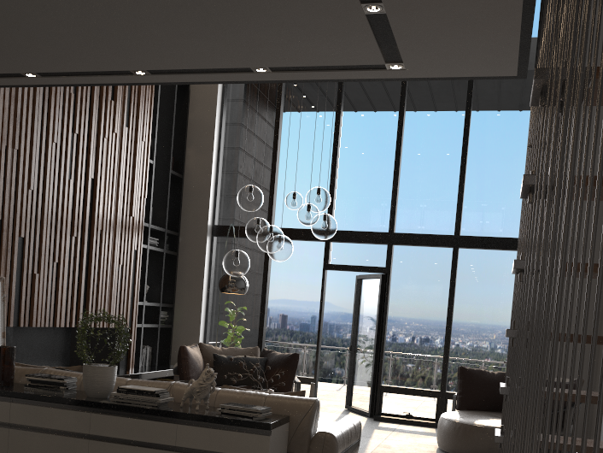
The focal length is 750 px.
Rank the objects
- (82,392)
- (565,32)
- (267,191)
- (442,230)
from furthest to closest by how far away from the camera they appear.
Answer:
(267,191), (442,230), (82,392), (565,32)

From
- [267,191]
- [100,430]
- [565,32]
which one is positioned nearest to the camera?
[565,32]

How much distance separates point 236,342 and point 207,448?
6.49 m

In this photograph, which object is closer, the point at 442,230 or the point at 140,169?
the point at 140,169

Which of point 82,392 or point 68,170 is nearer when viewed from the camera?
point 82,392

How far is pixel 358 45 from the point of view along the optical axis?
12.6 ft

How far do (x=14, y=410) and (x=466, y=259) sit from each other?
6811 mm

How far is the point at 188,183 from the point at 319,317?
2.70m

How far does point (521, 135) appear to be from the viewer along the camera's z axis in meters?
10.1

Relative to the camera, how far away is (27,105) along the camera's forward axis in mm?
7035

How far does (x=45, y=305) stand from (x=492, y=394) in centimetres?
492

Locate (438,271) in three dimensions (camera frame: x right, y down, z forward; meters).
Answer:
(1.82, 0.60, 10.07)

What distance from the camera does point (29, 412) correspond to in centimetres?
449

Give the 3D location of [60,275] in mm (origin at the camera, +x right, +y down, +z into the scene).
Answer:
(-2451, 490, 7505)

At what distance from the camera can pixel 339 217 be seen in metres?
10.5

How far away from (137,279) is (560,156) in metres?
8.39

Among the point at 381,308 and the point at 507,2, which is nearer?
the point at 507,2

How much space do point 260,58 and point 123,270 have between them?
5254mm

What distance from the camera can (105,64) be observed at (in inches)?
173

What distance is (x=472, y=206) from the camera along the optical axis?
33.1 feet

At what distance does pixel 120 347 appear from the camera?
4592 millimetres

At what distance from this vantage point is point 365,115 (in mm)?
10607

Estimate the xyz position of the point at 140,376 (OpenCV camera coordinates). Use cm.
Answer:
(-198, 182, 895)
